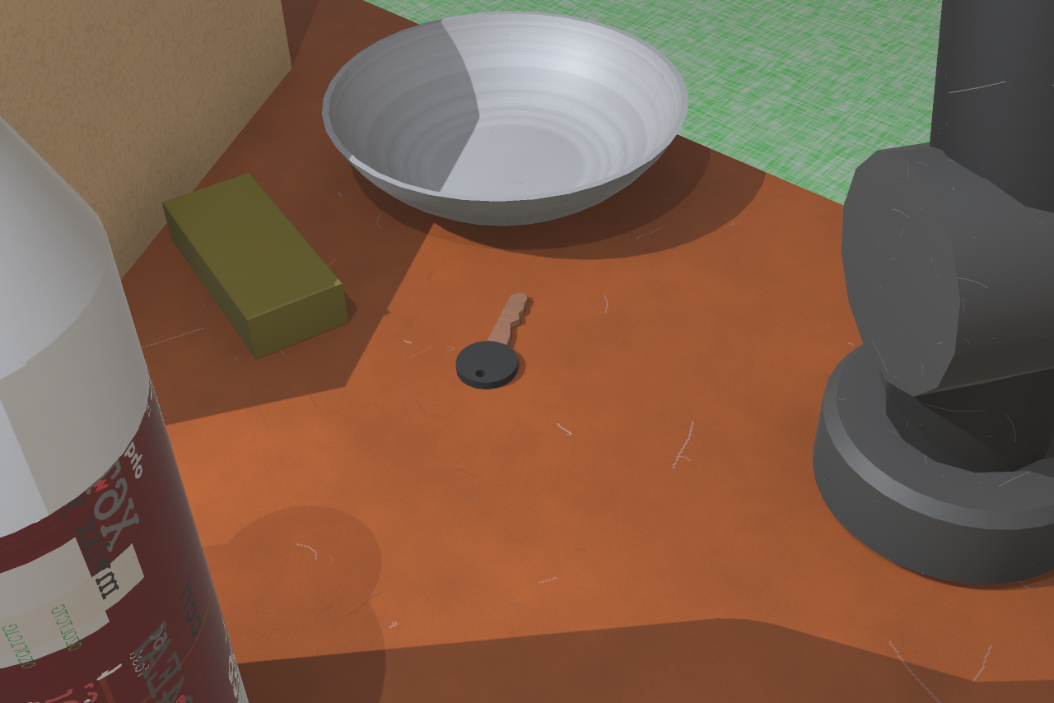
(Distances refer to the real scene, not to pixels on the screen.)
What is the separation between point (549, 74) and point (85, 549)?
42.5cm

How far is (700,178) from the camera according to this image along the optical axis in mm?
588

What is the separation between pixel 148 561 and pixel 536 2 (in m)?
2.330

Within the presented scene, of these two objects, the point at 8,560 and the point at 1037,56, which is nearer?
the point at 8,560

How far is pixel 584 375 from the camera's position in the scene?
0.489 m

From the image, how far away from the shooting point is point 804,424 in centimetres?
46.7

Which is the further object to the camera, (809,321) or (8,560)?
(809,321)

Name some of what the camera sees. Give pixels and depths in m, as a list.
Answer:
- block [255,264]: 0.511 m

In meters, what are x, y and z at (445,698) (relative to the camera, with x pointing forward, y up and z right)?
(0.383, -0.106, -0.025)

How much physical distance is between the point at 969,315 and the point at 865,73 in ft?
6.657

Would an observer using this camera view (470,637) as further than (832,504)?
No

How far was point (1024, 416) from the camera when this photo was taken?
1.259 ft

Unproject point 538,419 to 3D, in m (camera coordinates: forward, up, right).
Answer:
(0.472, -0.025, 0.004)

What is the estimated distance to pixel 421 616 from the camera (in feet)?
1.332

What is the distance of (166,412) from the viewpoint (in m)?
0.479

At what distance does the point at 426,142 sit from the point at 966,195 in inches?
12.63

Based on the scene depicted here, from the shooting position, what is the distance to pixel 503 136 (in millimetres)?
612

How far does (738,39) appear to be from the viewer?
2352 millimetres
